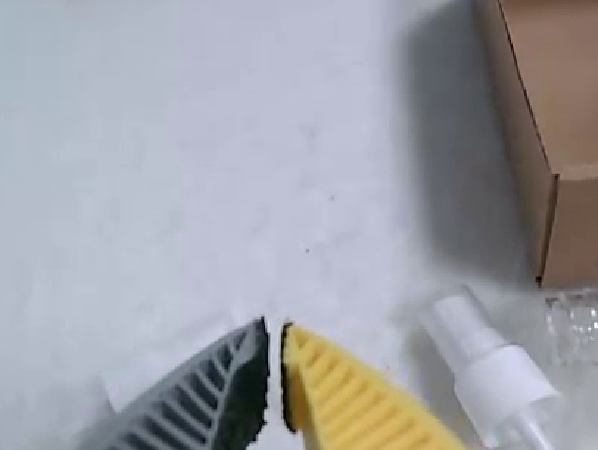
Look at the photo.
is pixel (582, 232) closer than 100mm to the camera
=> no
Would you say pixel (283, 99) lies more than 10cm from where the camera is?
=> yes
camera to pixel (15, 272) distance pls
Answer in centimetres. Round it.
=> 23cm
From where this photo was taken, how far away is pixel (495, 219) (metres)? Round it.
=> 0.21m
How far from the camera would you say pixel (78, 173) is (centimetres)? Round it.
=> 25cm
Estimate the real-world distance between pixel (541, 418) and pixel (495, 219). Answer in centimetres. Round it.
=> 7cm
